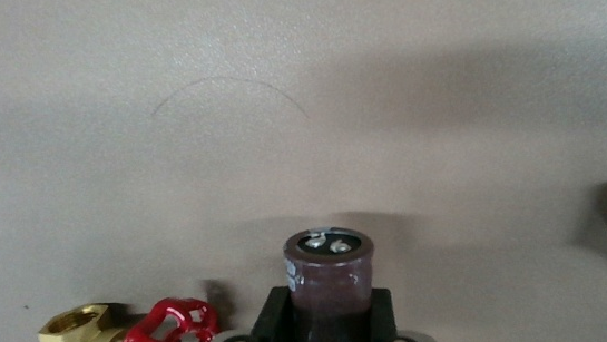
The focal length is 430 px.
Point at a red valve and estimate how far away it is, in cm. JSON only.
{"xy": [195, 316], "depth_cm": 17.7}
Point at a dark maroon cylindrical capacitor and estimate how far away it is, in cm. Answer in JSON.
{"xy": [329, 261], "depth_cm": 13.2}
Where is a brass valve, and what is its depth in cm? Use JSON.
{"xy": [84, 341], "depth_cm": 17.7}
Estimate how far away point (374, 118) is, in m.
0.169
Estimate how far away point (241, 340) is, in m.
0.121
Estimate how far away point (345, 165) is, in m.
0.174
